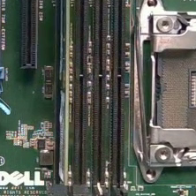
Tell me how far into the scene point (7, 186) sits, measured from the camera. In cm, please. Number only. 19.2
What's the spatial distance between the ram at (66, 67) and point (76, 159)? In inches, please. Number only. 2.0
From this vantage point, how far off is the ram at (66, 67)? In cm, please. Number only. 18.6
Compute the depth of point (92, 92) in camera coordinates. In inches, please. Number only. 7.5
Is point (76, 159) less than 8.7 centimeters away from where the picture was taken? no
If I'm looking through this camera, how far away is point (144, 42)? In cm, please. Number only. 19.4
